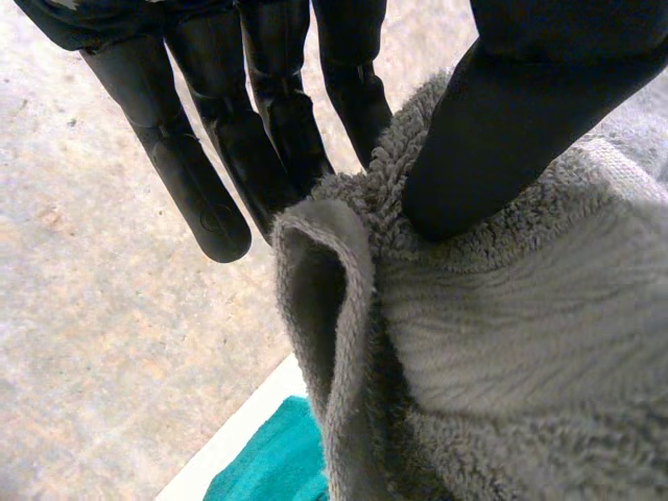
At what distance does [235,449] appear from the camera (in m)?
0.59

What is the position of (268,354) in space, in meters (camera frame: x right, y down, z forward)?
(-0.114, 0.173, 0.706)

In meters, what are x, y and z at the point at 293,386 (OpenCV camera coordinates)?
(-0.062, 0.198, 0.612)

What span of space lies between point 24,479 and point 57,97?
543 millimetres

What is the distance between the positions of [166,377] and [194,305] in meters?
0.12

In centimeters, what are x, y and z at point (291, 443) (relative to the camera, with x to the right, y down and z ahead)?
(-4.7, 20.4, 44.1)

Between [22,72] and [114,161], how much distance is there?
0.16 metres

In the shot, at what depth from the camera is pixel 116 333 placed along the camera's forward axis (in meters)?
0.61

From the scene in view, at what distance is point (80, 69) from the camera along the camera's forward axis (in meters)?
0.58

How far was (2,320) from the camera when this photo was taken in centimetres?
55.9

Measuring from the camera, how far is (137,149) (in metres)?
0.61

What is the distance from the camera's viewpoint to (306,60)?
2.323 feet

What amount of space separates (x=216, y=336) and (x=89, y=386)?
0.19 metres

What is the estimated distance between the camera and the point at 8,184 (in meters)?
0.56

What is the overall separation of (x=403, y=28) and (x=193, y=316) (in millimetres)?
654

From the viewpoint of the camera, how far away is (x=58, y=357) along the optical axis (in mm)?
586

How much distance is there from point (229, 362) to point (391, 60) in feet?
2.05

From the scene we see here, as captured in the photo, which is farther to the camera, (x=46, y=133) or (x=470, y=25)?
(x=470, y=25)

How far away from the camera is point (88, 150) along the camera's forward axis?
1.936 feet

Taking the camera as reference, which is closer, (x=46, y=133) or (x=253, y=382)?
(x=46, y=133)

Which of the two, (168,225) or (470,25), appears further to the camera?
(470,25)
